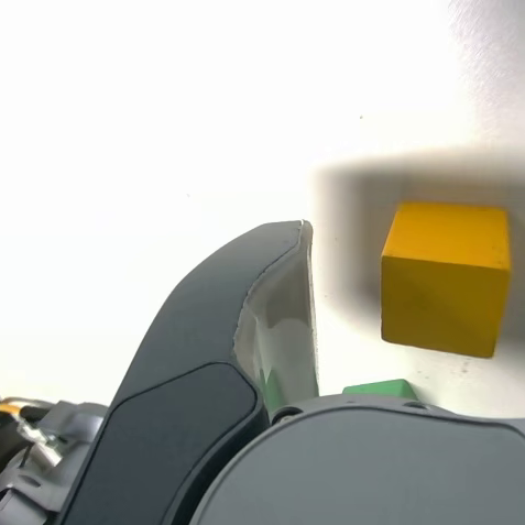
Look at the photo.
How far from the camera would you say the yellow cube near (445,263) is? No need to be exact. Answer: Approximately 14 cm
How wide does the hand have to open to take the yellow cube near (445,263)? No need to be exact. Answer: Approximately 4 cm
